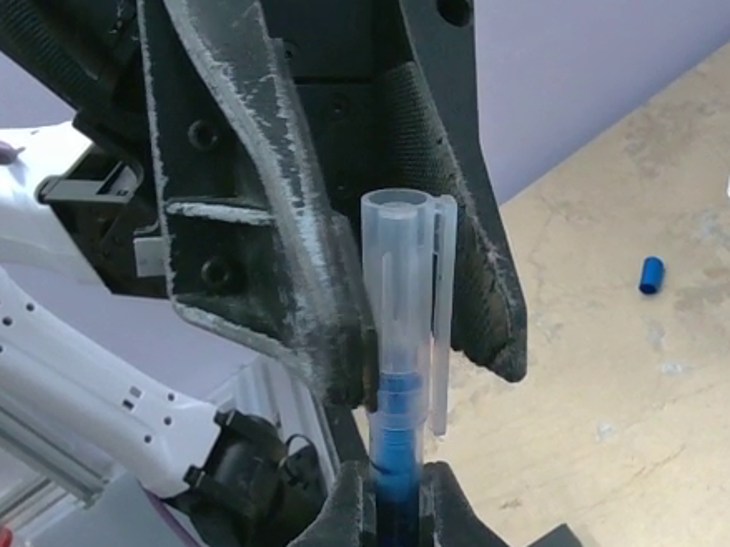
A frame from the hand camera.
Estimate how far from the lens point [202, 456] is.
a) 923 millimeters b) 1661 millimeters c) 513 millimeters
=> c) 513 millimeters
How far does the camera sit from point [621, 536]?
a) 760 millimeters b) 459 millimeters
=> b) 459 millimeters
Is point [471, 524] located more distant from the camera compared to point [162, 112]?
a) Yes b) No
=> b) No
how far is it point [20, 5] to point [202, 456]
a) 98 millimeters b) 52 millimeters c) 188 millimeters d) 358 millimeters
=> d) 358 millimeters
